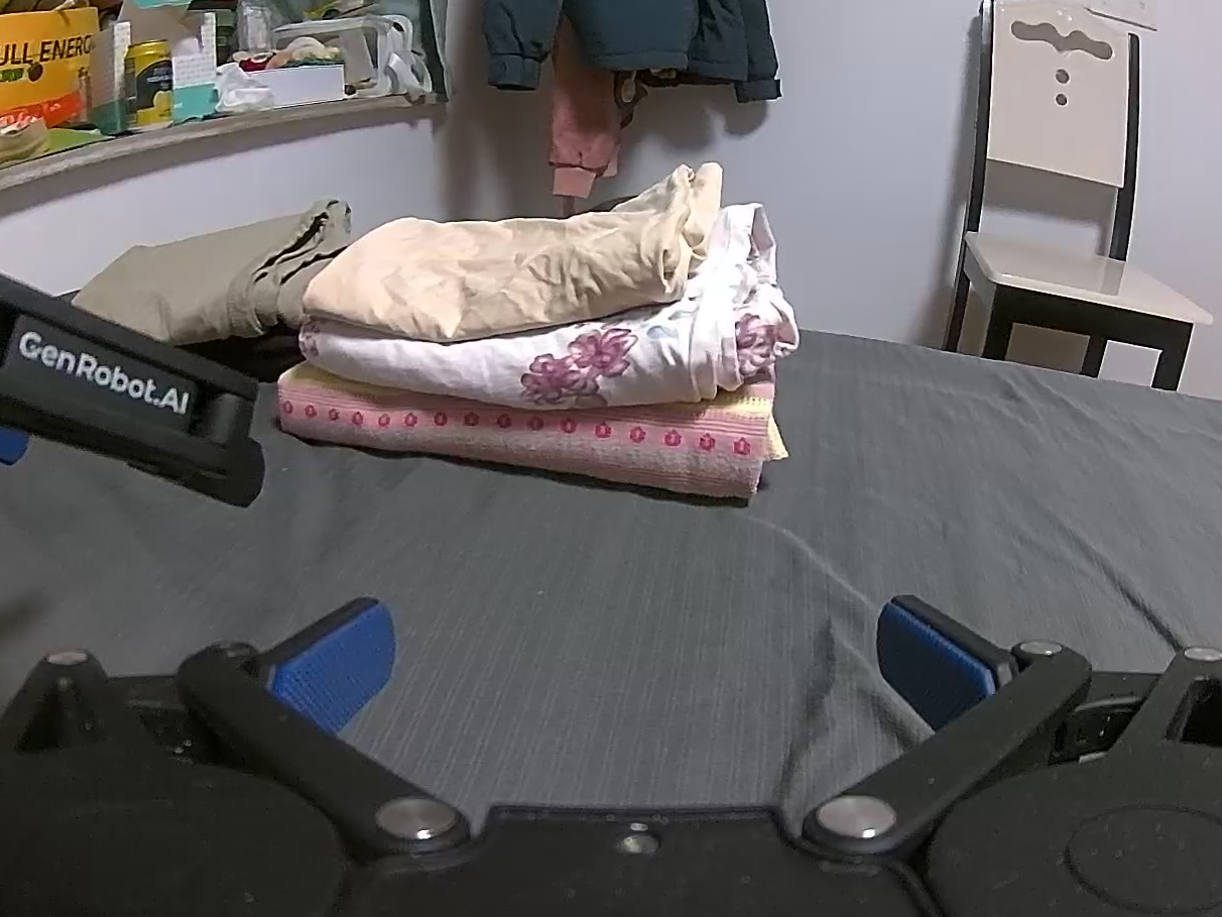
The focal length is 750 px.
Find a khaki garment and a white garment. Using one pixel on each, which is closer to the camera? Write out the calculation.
Khaki garment: pixel (413, 278), depth ≈ 35.5 cm
White garment: pixel (683, 351), depth ≈ 29.8 cm
Compare the depths: 29.8 < 35.5
Closer: white garment
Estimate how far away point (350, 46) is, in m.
1.050
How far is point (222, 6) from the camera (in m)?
1.095
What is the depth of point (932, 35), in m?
1.303
